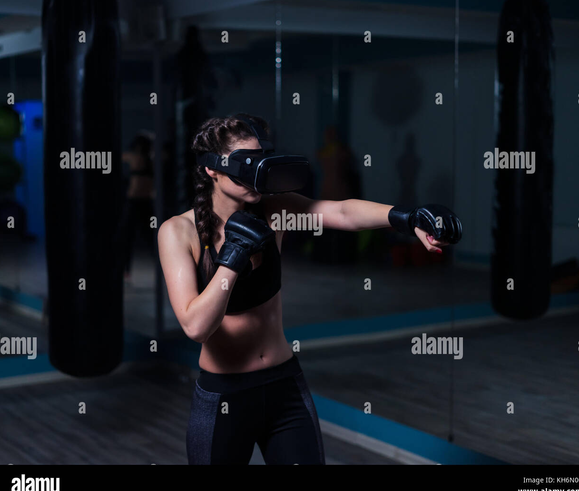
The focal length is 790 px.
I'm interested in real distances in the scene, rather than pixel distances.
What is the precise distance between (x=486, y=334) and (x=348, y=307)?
1.54 meters

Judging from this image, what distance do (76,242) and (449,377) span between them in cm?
185

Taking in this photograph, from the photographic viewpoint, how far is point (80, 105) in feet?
9.69

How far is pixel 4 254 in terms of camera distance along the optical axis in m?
4.96

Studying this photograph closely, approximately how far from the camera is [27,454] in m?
3.47

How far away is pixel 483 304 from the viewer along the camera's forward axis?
3.67 meters

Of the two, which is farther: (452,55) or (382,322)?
(382,322)

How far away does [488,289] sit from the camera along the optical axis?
12.1 feet

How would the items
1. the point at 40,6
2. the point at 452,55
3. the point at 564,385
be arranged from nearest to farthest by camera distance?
1. the point at 564,385
2. the point at 452,55
3. the point at 40,6

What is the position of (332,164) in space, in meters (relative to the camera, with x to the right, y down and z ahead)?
(0.26, -0.50, 4.83)

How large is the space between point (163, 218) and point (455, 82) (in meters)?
2.28

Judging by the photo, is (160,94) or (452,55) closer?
(452,55)

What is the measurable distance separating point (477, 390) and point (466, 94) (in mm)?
1330

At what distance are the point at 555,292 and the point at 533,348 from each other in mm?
263

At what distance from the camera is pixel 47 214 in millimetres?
3073

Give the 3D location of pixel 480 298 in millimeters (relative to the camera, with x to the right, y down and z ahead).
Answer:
(911, 250, 3734)

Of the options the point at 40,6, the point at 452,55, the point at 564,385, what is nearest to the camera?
the point at 564,385

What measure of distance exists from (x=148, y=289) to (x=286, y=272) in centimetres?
112

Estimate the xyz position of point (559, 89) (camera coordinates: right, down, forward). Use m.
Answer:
(1.03, -0.59, 2.97)

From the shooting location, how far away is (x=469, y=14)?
3350 millimetres

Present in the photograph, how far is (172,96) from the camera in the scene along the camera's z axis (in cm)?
504

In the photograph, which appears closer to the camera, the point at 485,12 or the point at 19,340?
the point at 485,12

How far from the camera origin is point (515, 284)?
10.8ft
